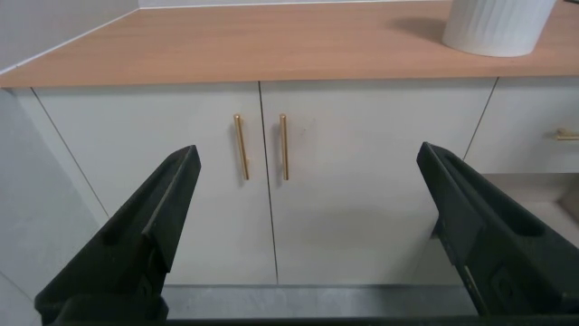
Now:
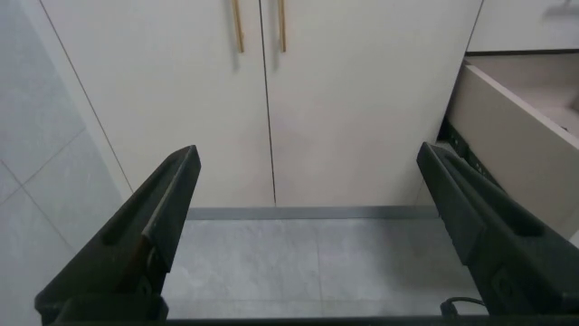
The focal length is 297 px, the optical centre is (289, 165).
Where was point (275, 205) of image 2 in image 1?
[277, 280]
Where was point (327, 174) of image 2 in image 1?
[327, 259]
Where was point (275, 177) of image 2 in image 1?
[277, 261]
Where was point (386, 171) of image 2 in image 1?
[383, 257]
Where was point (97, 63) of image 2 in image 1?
[109, 182]
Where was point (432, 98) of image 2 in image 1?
[427, 205]
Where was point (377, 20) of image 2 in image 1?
[376, 151]
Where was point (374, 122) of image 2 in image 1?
[371, 223]
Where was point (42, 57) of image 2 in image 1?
[59, 180]
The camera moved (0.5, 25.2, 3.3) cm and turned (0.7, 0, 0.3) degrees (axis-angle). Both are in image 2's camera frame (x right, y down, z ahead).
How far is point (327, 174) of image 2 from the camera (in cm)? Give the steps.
Match in image 1: (327, 259)
Lens distortion: small
Without the rotation = (327, 259) rotated by (-0.7, 0, -0.3) degrees = (328, 263)
Disparity in y = 263 - 174 = 89 px
Pixels from centre = 263 - 165 = 98 px
Depth = (focal length * move down - pixels from centre * move ahead) / disparity = (297 * 25.2 - 98 * 3.3) / 89 = (7484.4 - 323.4) / 89 = 7161 / 89 = 80.5 cm
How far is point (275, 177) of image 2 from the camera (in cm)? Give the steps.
Match in image 1: (277, 261)
Lens distortion: small
Without the rotation = (277, 261) rotated by (-0.7, 0, -0.3) degrees = (277, 265)
Disparity in y = 265 - 177 = 88 px
Pixels from centre = 265 - 165 = 100 px
Depth = (focal length * move down - pixels from centre * move ahead) / disparity = (297 * 25.2 - 100 * 3.3) / 88 = (7484.4 - 330) / 88 = 7154.4 / 88 = 81.3 cm
